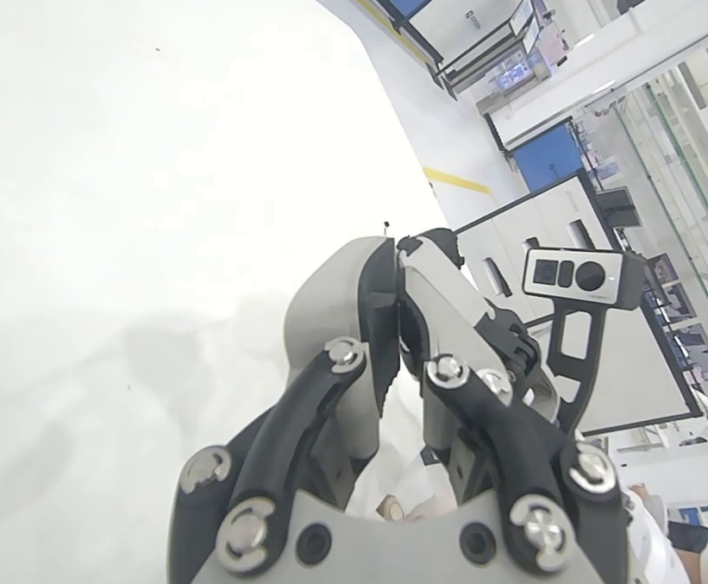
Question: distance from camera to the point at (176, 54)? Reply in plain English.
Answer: From where the picture was taken, the point at (176, 54) is about 28 centimeters away.

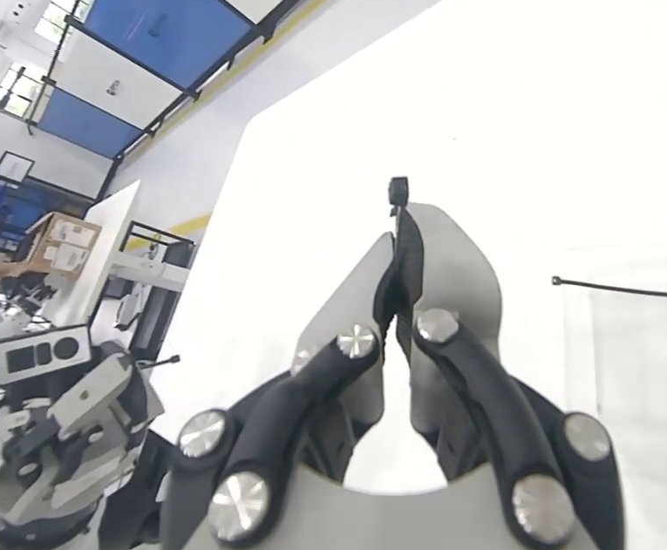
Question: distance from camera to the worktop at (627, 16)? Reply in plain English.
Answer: From where the picture was taken, the worktop at (627, 16) is about 24 centimeters away.

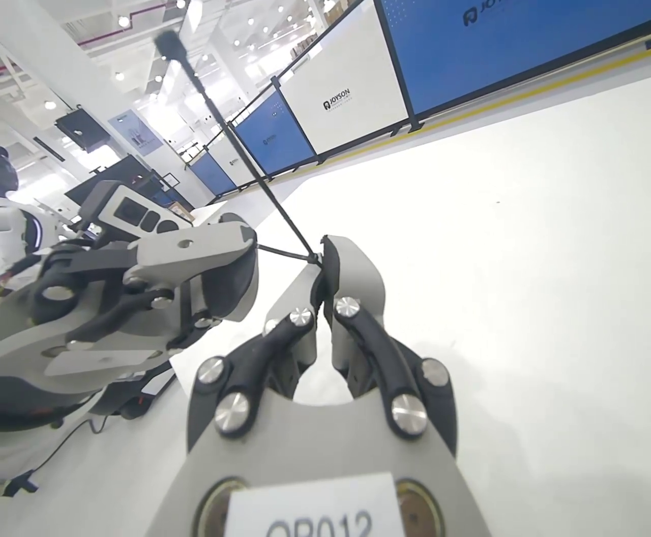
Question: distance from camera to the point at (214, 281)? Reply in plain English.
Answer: From where the picture was taken, the point at (214, 281) is about 12 centimeters away.

